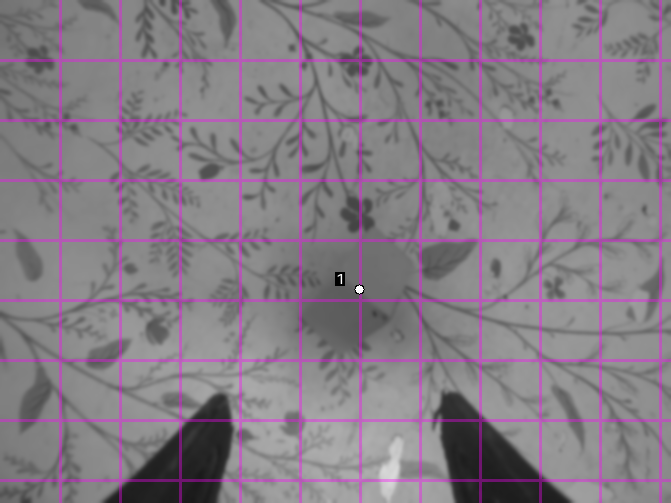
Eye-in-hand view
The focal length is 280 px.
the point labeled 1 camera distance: 4.7 in.
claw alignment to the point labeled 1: 0.4 in to the right, 0.8 in up.
